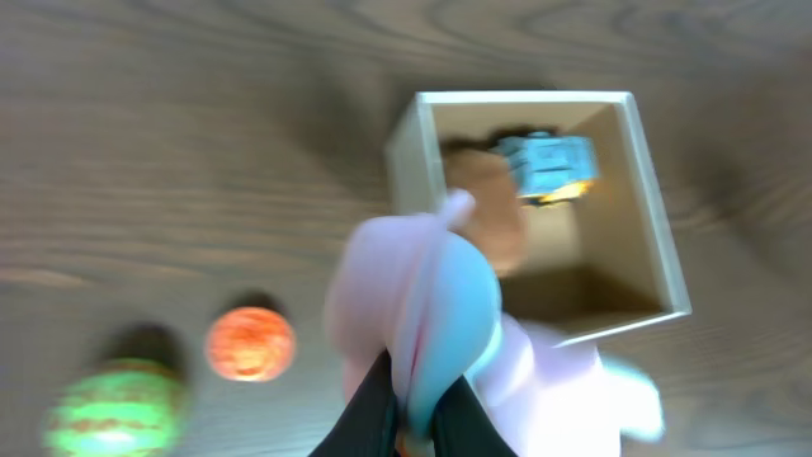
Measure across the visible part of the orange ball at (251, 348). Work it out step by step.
True size ≈ 5.1 cm
Edges: (251, 307), (251, 380)
Apparent size = 380 - 307 = 73 px
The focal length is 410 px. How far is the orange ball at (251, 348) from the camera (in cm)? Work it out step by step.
Distance = focal length * true size / apparent size = 410 * 5.1 / 73 = 28.6 cm
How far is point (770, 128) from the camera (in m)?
0.54
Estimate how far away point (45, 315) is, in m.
0.29
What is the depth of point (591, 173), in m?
0.36
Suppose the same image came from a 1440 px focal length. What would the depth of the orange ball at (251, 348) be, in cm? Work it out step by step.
Distance = focal length * true size / apparent size = 1440 * 5.1 / 73 = 100.6 cm
